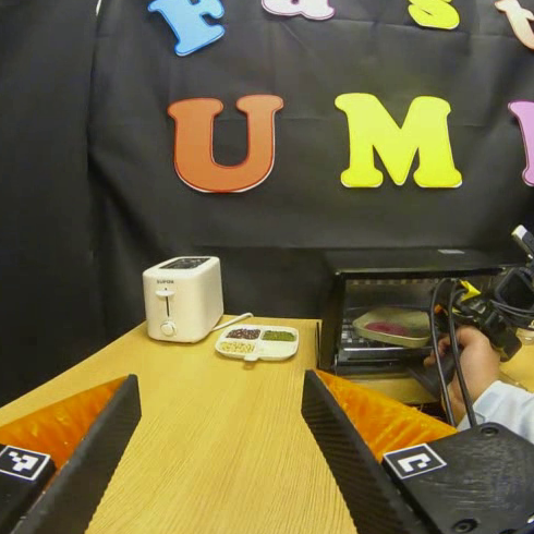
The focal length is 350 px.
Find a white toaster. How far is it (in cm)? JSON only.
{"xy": [183, 298], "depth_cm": 61.0}
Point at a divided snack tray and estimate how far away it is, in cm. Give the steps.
Location: (257, 342)
Edges: (215, 343), (298, 343)
Span in the image = 298 - 215 = 83 px
Actual span: about 15.0 cm
Distance = focal length * actual span / span in the image = 350 * 15.0 / 83 = 63.3 cm
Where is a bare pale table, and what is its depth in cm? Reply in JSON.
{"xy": [207, 420], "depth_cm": 37.4}
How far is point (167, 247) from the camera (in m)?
0.91
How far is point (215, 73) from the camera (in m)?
0.88
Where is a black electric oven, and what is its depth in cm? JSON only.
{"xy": [403, 311], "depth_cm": 56.9}
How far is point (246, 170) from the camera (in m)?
0.87
